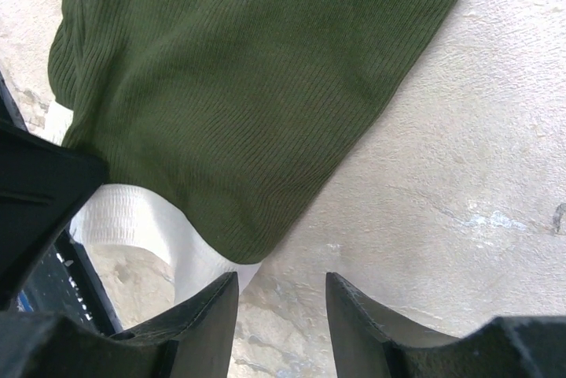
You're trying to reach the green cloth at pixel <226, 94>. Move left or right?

Left.

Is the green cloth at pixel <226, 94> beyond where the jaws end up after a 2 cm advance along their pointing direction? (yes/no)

Yes.

